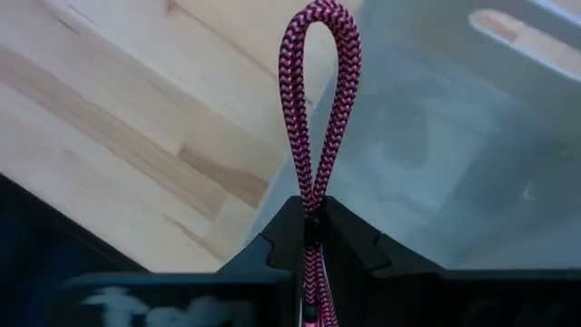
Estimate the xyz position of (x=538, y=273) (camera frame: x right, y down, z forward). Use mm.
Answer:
(30, 14, 35)

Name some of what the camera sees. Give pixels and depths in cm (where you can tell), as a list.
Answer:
- grey plastic bin (436, 155): 18.5 cm
- pink braided USB cable (316, 108)

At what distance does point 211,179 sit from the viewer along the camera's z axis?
0.22 m

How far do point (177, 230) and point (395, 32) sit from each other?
0.21 meters

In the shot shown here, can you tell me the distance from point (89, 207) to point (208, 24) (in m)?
0.18

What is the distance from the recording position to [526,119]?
172 mm

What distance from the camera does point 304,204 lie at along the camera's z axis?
0.09 metres

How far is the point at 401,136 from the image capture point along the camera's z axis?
0.19 metres

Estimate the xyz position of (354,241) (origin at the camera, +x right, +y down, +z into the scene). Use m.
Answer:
(0.016, 0.019, 0.071)

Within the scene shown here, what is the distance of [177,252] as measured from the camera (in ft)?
0.78

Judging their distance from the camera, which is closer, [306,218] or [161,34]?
[306,218]

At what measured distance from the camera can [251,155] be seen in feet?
0.68

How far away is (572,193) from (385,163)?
111 mm

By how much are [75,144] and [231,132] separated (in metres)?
0.13

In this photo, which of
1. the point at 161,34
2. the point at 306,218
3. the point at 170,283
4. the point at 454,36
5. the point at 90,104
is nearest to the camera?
the point at 170,283

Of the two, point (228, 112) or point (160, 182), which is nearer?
point (228, 112)

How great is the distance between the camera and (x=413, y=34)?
17.1cm

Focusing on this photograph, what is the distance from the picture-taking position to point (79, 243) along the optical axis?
0.25 metres
